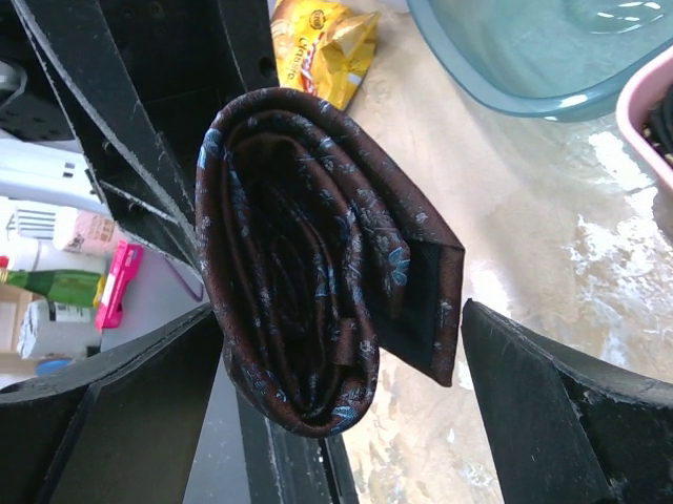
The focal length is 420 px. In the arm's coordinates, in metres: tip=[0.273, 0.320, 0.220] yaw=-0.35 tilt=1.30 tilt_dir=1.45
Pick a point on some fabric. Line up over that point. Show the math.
Fabric: pixel (330, 259)
Going straight down, the gripper lands at: (340, 308)
Error right in the image ≈ 0.016 m (measured parallel to the ground, though from here the point appears left of the landing spot)
Error up in the image ≈ 0.010 m
Image right, in the arm's axes = (cos(yaw), sin(yaw)) = (cos(-0.35), sin(-0.35)) = (0.939, -0.343)
Image up, in the arm's axes = (-sin(yaw), cos(yaw)) = (0.343, 0.939)
Move = error right · image right + error up · image up = 0.016 · (0.939, -0.343) + 0.010 · (0.343, 0.939) = (0.018, 0.004) m
New position = tip + move = (0.273, 0.320) + (0.018, 0.004) = (0.291, 0.324) m
Distance to move = √(0.018² + 0.004²) = 0.018 m
Lined up to begin with (within 0.02 m)? 0.018 < 0.02, so yes
